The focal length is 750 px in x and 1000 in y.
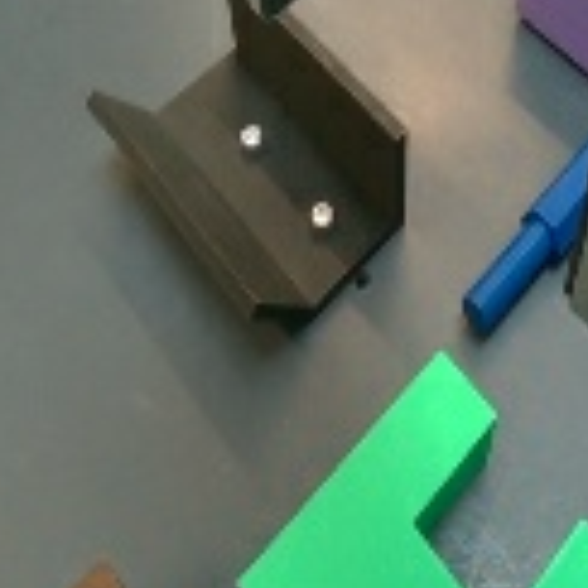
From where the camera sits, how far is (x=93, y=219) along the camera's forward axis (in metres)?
0.369

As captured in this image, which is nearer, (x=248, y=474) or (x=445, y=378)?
(x=445, y=378)

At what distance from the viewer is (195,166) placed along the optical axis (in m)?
0.366

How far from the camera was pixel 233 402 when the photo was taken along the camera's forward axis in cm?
32.2

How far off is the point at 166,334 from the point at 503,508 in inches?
6.06

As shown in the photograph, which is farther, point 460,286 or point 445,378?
point 460,286

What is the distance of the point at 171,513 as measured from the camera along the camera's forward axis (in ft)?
1.000

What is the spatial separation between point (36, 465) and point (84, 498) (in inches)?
0.97

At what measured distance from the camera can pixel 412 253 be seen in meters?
0.343

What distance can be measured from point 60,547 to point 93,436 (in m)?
0.035

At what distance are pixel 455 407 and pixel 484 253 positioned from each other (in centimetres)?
8.2

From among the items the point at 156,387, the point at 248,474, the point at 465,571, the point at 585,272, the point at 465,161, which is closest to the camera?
the point at 585,272

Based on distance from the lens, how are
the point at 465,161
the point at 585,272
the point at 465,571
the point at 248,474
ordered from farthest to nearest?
the point at 465,161 > the point at 248,474 > the point at 465,571 > the point at 585,272

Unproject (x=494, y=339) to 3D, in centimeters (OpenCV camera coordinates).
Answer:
(8.7, 1.5, 32.0)

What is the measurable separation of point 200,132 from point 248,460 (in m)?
0.131

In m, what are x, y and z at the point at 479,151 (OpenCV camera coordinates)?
(0.092, -0.053, 0.364)

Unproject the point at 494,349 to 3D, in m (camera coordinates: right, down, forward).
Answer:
(0.087, 0.018, 0.318)

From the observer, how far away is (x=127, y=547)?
301 millimetres

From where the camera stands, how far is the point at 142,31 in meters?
0.421

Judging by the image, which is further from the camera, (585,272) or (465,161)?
(465,161)

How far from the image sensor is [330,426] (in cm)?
31.2

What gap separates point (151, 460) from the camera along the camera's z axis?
31.5 centimetres

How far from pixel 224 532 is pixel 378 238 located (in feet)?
0.385
